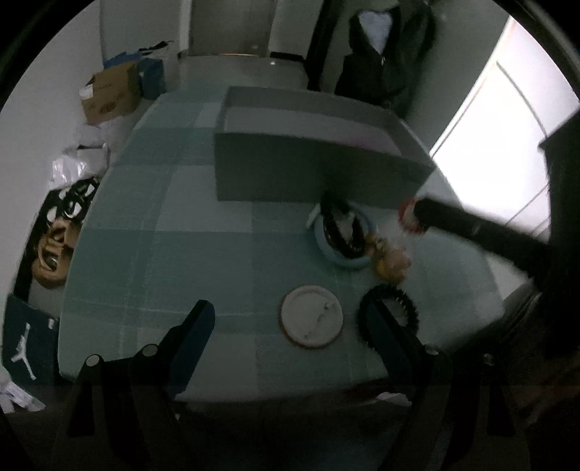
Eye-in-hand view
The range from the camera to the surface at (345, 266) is 15 centimeters.
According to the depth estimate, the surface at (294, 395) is 10 centimeters from the camera.
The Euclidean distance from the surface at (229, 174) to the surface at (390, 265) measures 12 centimeters.
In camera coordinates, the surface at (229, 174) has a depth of 14 centimeters.
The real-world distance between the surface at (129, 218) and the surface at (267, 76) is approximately 165 centimeters.
